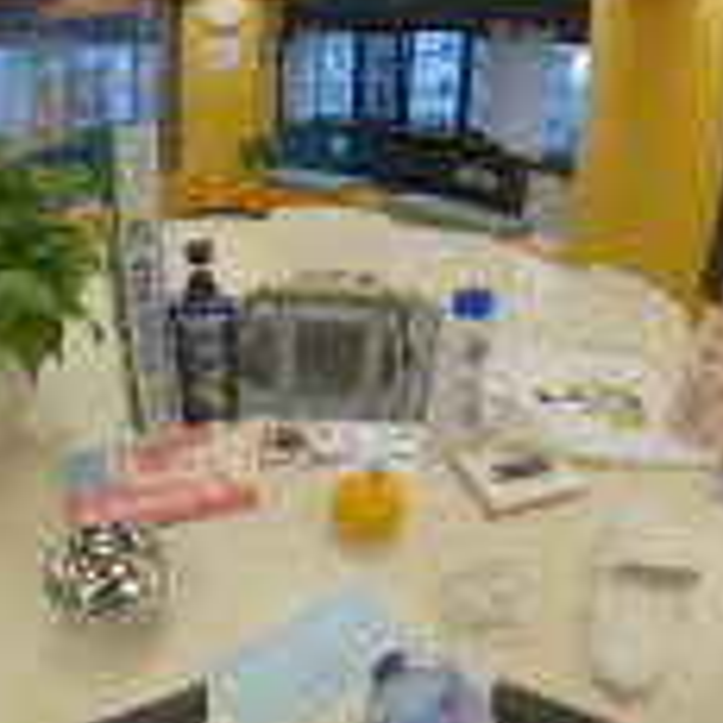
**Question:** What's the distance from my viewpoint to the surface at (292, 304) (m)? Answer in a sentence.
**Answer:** From where the picture was taken, the surface at (292, 304) is about 1.23 meters away.

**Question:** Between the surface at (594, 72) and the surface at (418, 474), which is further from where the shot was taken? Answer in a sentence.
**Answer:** Out of the surface at (418, 474) and the surface at (594, 72), the one further from the camera is the surface at (594, 72).

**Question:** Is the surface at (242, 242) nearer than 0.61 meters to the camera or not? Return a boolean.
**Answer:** false

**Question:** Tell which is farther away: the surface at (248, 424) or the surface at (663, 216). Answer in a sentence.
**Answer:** Comparing the surface at (248, 424) with the surface at (663, 216), the object at greater depth is the surface at (663, 216).

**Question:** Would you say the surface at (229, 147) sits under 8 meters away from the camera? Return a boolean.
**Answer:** true

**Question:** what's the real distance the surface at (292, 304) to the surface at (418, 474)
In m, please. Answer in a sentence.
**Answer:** A string stretched from the surface at (292, 304) to the surface at (418, 474) would measure 0.69 meters.

